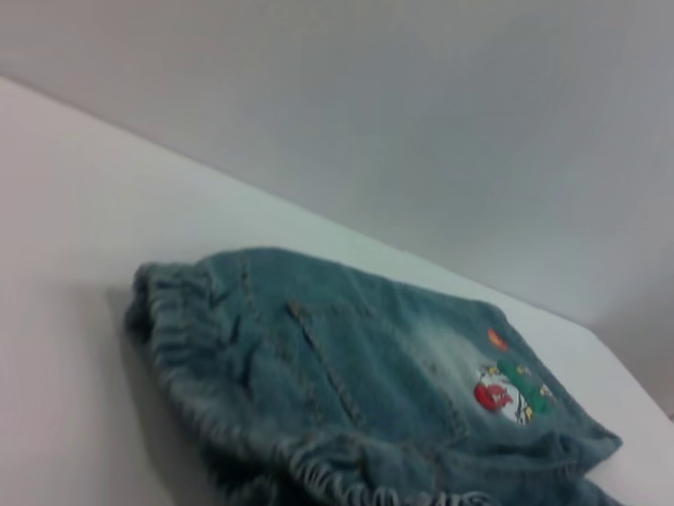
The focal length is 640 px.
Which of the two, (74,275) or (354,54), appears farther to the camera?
(354,54)

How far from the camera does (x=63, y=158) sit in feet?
1.298

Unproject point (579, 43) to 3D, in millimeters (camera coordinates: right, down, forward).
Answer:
(212, -182, 552)

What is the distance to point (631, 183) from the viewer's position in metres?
0.731

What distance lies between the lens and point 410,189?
1.998 ft

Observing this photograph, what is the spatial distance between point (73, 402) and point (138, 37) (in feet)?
0.859

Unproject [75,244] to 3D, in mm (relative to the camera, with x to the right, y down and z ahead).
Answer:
(-132, -7, 337)

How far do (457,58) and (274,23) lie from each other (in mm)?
156

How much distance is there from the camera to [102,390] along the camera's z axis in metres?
0.278

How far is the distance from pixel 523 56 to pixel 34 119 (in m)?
0.379

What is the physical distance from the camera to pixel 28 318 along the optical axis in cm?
28.1

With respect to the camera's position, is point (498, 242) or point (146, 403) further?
point (498, 242)

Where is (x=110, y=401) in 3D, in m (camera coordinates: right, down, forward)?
(-0.094, 0.061, 0.276)

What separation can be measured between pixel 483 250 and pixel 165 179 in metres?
0.393

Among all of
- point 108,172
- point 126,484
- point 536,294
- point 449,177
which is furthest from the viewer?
point 536,294

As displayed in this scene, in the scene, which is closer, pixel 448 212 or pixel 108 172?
pixel 108 172

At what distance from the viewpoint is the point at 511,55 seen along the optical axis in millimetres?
533

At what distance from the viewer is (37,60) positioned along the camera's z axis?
0.420 m

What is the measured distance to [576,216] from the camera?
734 mm

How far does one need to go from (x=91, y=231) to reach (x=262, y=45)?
0.620 feet

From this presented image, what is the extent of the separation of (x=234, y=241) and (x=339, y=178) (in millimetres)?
156

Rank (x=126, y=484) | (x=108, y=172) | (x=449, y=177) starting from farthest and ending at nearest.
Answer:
(x=449, y=177), (x=108, y=172), (x=126, y=484)

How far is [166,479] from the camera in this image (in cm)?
26.6
